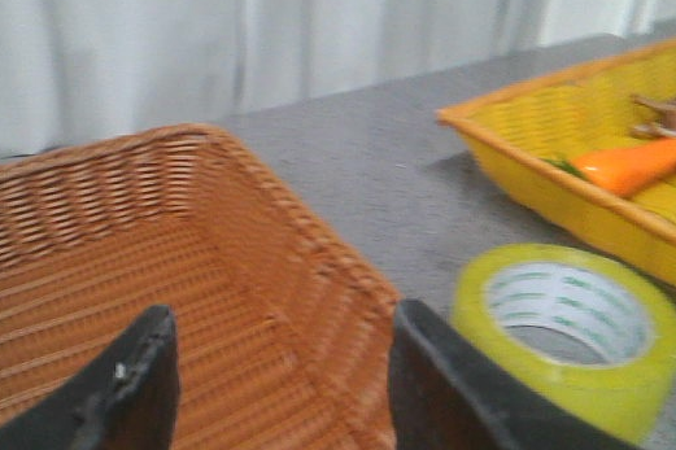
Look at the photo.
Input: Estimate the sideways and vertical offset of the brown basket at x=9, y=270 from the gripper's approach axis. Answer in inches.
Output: left 6.7, then down 4.6
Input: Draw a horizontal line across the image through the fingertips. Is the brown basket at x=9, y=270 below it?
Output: No
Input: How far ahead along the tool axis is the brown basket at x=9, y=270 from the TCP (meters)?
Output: 0.274
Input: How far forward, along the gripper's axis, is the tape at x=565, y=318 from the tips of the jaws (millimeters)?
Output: 231
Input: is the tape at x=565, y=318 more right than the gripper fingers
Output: Yes
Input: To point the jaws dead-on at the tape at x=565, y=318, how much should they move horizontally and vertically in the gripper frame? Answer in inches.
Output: right 6.7, then down 5.1
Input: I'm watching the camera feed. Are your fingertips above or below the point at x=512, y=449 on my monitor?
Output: Above
